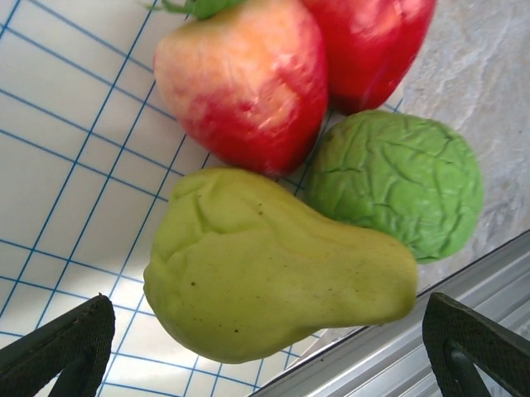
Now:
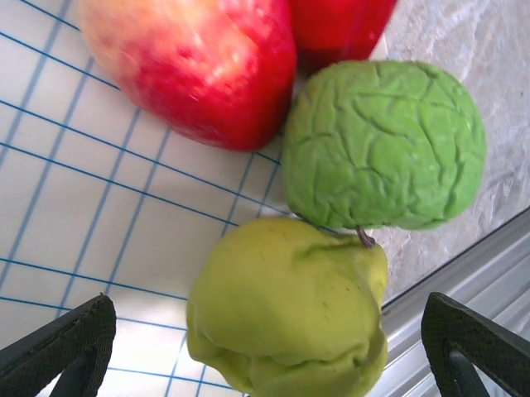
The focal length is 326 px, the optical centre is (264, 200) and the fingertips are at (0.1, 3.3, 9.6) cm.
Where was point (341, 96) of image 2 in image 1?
[372, 140]
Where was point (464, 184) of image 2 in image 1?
[459, 231]
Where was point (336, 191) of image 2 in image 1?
[354, 218]
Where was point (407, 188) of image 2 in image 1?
[413, 227]
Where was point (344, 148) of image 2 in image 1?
[368, 184]
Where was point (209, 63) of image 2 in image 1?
[262, 114]
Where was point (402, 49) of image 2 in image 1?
[415, 88]
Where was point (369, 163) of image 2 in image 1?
[387, 201]
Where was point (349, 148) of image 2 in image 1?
[373, 185]
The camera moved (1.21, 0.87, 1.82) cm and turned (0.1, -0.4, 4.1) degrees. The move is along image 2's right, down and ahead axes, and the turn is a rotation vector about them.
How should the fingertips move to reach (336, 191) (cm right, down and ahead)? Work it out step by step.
Match in image 1: (354, 218)
Lens distortion: small
Corrected for the turn = (354, 218) rotated by (-0.1, 0.4, -4.1) degrees = (358, 212)
Parallax in x = 358 - 336 = 22 px
Pixels from centre = 358 - 264 = 94 px
Depth = (focal length * move right - pixels from centre * move ahead) / parallax = (326 * 1.21 - 94 * 1.82) / 22 = (394.46 - 171.08) / 22 = 223.38 / 22 = 10.2 cm
Right of the camera = (x - centre x) * depth / focal length = (336 - 264) * 10.2 / 326 = 2.3 cm
Down from the camera = (y - centre y) * depth / focal length = (191 - 200) * 10.2 / 326 = -0.3 cm
From the fingertips = (right, down, depth) - fingertips = (2.3, -0.3, 10.2) - (0.1, 3.3, 9.6) = (2.2, -3.6, 0.6) cm
Between the fingers? no
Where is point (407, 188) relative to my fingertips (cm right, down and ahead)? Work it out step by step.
Match in image 1: (413, 227)
Lens distortion: small
Corrected for the turn = (413, 227) rotated by (-0.1, 0.4, -4.1) degrees = (417, 217)
Parallax in y = 217 - 188 = 29 px
Pixels from centre = 217 - 200 = 17 px
Depth = (focal length * move down - pixels from centre * move ahead) / parallax = (326 * 0.87 - 17 * 1.82) / 29 = (283.62 - 30.94) / 29 = 252.68 / 29 = 8.7 cm
Right of the camera = (x - centre x) * depth / focal length = (407 - 264) * 8.7 / 326 = 3.8 cm
Down from the camera = (y - centre y) * depth / focal length = (188 - 200) * 8.7 / 326 = -0.3 cm
From the fingertips = (right, down, depth) - fingertips = (3.8, -0.3, 8.7) - (0.1, 3.3, 9.6) = (3.7, -3.6, -0.9) cm
Between the fingers? no
